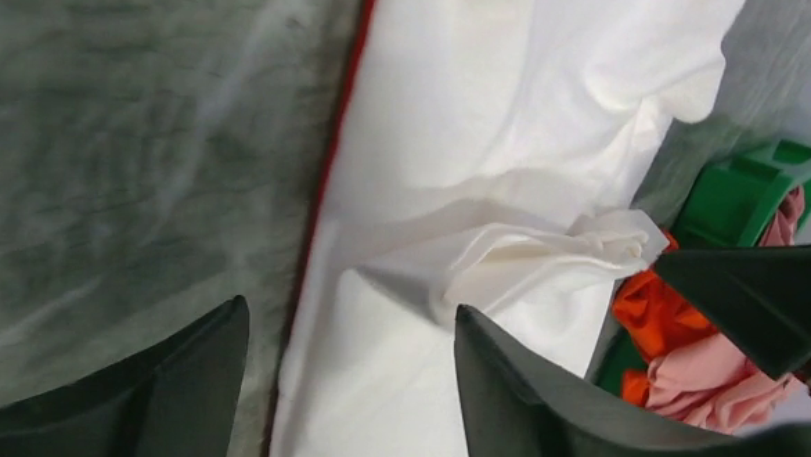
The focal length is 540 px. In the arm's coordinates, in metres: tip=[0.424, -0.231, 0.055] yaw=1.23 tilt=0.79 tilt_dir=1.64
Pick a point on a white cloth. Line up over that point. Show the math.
White cloth: pixel (541, 45)
Spot straight below the gripper: (271, 254)
Error right in the image ≈ 0.110 m
Error up in the image ≈ 0.051 m
Image right, in the arm's axes = (cos(yaw), sin(yaw)) = (cos(1.23), sin(1.23)) = (0.334, 0.942)
Image up, in the arm's axes = (-sin(yaw), cos(yaw)) = (-0.942, 0.334)
Move = error right × image right + error up × image up = 0.110 × (0.334, 0.942) + 0.051 × (-0.942, 0.334) = (-0.011, 0.121) m
New position = tip + move = (0.424, -0.231) + (-0.011, 0.121) = (0.413, -0.110) m
Distance to move = √((-0.011)² + 0.121²) = 0.121 m
Lined up before moving (within 0.02 m)? 0.121 ≥ 0.02, so no
